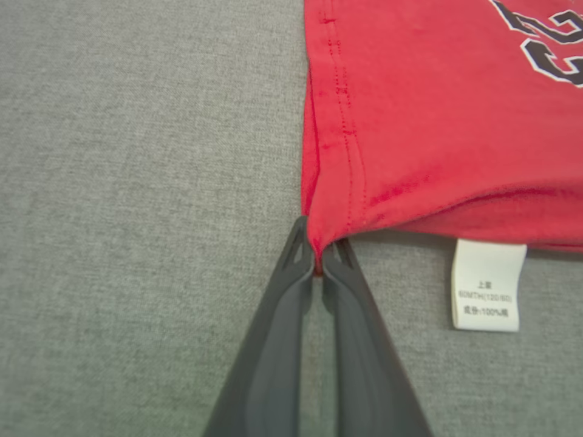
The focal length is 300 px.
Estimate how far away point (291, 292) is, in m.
0.075
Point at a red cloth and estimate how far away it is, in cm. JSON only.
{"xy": [480, 141], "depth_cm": 13.7}
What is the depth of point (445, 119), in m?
0.143
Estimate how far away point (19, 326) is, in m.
0.085
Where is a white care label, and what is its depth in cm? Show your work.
Location: (487, 261)
Opposite edges: (483, 330), (490, 242)
Apparent size = sqrt((490 - 483)^2 + (330 - 242)^2) = 88 px
Real size: about 3.3 cm
Distance from the camera = focal length * real size / apparent size = 300 * 3.3 / 88 = 11.2 cm
